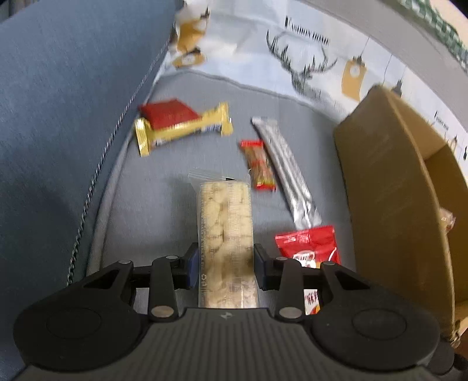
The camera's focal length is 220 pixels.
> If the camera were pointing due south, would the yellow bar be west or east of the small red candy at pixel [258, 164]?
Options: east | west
east
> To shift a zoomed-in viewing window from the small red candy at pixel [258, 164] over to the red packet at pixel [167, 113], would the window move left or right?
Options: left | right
left
